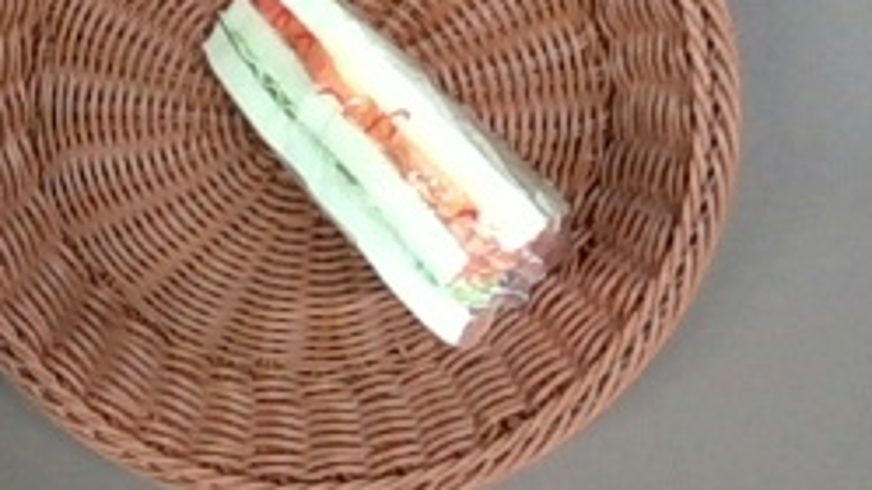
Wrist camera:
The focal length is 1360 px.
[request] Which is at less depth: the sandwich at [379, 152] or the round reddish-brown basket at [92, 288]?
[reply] The sandwich sits closer.
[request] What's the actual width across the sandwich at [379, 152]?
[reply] I'd estimate 2.2 in.
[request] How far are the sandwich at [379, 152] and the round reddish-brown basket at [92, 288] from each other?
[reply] Around 6.1 in, point to point.
